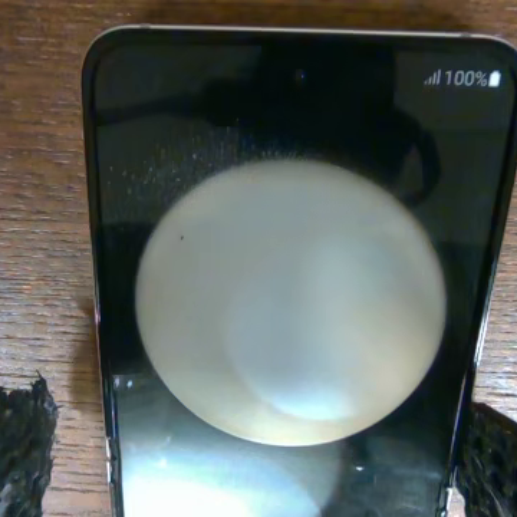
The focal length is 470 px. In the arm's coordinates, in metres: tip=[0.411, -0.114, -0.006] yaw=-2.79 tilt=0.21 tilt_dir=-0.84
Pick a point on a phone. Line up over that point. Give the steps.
Phone: at (397, 106)
Spot straight below the gripper: (257, 424)
Gap right in the picture ≈ 0.021 m
Gap up in the picture ≈ 0.061 m
Picture right, in the arm's axes = (cos(yaw), sin(yaw)) = (cos(-2.79), sin(-2.79)) = (-0.939, -0.344)
Picture up, in the arm's axes = (-sin(yaw), cos(yaw)) = (0.344, -0.939)
Move = gap right · picture right + gap up · picture up = 0.021 · (-0.939, -0.344) + 0.061 · (0.344, -0.939) = (0.001, -0.065) m
New position = tip + move = (0.411, -0.114) + (0.001, -0.065) = (0.412, -0.179) m
Length of the move = √(0.001² + (-0.065)²) = 0.065 m
Lined up before moving (within 0.02 m)? 0.065 ≥ 0.02, so no
